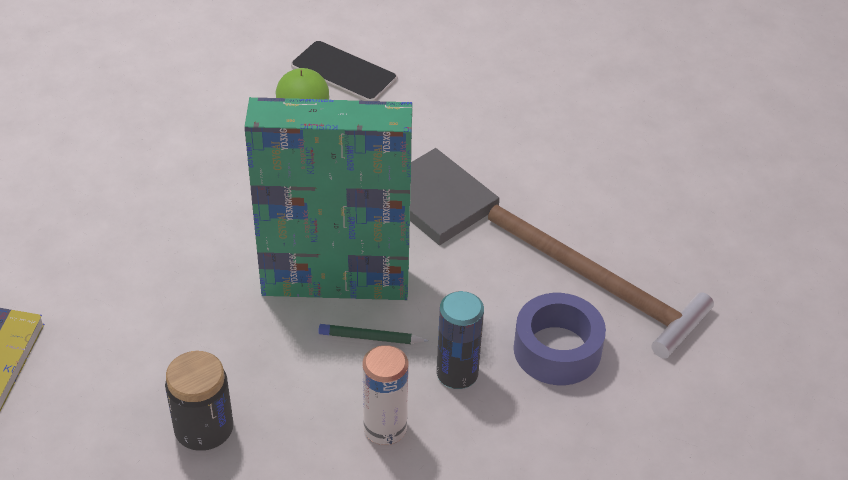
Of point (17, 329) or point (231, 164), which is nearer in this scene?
point (17, 329)

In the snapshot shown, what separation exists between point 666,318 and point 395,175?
41.5 centimetres

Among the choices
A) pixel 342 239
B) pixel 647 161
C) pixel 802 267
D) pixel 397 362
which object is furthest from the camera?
pixel 647 161

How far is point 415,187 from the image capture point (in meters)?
1.866

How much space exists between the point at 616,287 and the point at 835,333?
11.48 inches

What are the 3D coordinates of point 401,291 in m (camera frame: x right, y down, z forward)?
(-0.030, 0.068, 1.738)

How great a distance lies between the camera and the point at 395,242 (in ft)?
5.476

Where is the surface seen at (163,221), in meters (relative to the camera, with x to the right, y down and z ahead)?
(-0.363, -0.026, 1.840)

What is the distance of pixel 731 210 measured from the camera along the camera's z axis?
74.07 inches

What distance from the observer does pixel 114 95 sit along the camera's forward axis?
6.625 ft

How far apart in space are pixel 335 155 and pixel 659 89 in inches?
27.56

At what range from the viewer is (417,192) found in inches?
73.22

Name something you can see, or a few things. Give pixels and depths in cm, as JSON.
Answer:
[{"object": "jar", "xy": [199, 400], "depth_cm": 150.8}, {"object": "hammer", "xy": [612, 283], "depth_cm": 175.1}]

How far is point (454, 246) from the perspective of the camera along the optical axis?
1821mm

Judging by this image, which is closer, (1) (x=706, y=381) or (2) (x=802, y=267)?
(1) (x=706, y=381)

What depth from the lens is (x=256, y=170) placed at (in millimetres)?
1582

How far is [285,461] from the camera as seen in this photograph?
62.01 inches

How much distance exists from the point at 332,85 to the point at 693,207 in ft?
1.910
